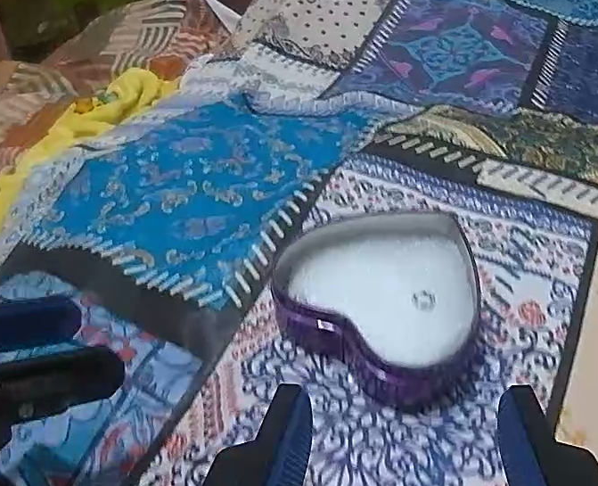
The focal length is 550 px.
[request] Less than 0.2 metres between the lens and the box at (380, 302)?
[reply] No
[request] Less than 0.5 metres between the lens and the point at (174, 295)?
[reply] Yes
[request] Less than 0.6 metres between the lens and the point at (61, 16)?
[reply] No
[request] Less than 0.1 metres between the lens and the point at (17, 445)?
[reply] No
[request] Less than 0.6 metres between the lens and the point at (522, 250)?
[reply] Yes
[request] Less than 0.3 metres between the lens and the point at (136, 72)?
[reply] No
